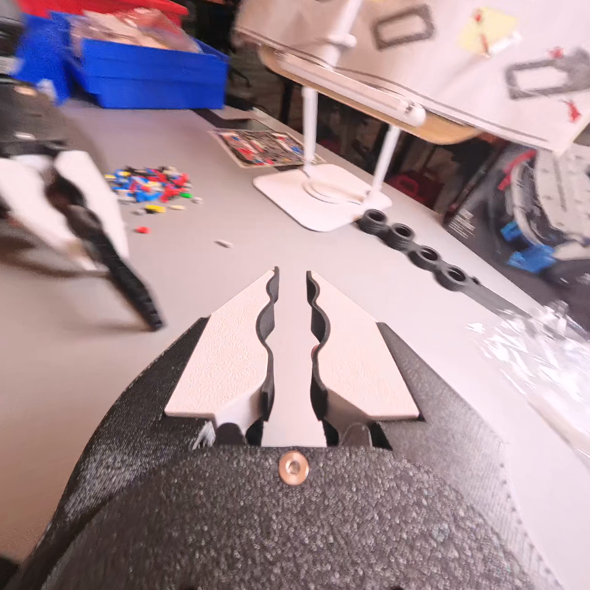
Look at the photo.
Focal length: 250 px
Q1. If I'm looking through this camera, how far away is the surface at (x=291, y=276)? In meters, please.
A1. around 0.296 meters

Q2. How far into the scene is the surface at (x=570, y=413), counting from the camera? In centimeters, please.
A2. around 24.2 centimeters

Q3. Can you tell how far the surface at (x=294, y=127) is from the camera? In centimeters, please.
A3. around 236.2 centimeters

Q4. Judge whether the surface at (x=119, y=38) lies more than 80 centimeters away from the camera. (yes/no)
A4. no

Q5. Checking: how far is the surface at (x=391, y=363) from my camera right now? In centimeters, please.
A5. around 7.7 centimeters

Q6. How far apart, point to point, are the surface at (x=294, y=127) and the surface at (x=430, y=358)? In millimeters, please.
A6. around 2686 millimeters

